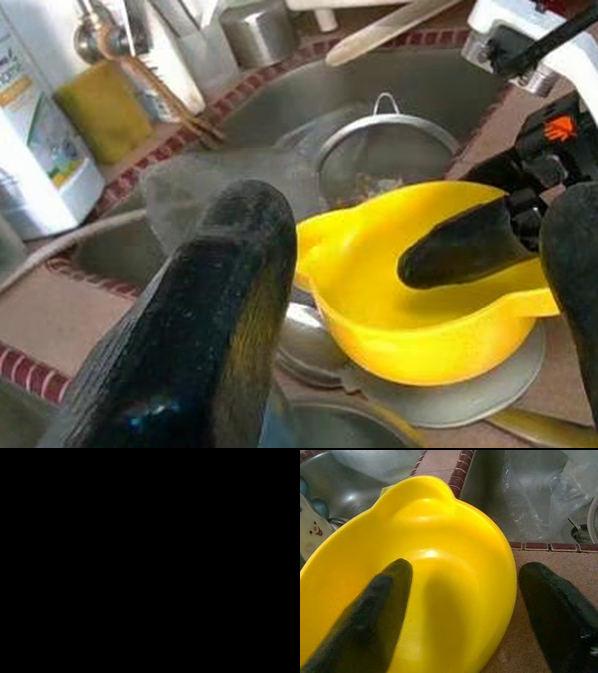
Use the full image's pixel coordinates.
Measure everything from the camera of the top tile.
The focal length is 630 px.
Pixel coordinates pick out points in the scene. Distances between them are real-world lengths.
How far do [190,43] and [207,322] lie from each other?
0.657 meters

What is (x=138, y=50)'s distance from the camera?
61.4 cm

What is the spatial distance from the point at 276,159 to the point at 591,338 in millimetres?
645

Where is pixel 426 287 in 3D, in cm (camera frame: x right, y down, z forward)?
(6.2, 3.1, 30.2)

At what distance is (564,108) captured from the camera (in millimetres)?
249

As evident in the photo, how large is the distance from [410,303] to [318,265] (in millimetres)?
50

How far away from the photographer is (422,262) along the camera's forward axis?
0.295 metres

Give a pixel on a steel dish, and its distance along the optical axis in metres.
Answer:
[468, 359], 0.252 metres

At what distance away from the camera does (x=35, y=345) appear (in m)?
0.449

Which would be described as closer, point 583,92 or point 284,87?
point 583,92

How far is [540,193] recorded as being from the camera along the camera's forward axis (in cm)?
26.5

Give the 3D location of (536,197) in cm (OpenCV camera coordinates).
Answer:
(10.5, -1.1, 26.4)

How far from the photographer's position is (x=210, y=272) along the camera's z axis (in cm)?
7.6

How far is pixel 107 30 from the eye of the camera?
0.626m

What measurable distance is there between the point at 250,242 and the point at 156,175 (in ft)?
1.747

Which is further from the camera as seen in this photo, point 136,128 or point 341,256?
point 136,128

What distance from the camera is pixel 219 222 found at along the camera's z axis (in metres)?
0.090

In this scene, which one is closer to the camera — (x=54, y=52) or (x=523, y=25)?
(x=523, y=25)
